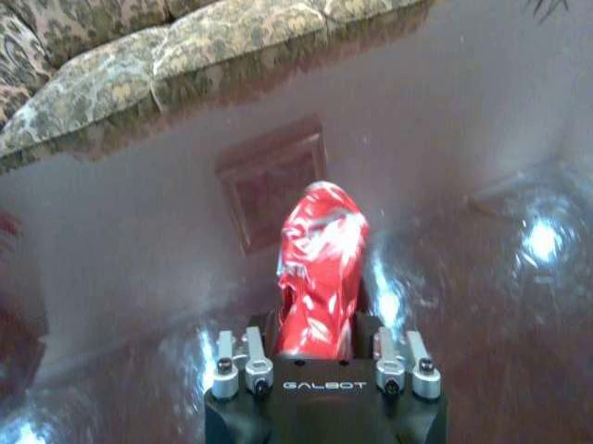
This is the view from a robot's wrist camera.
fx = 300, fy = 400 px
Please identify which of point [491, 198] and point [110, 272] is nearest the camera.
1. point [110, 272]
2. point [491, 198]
2.
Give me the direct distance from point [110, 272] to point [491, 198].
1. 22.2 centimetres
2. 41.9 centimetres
2.
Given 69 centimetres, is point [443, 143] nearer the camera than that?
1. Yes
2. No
1.
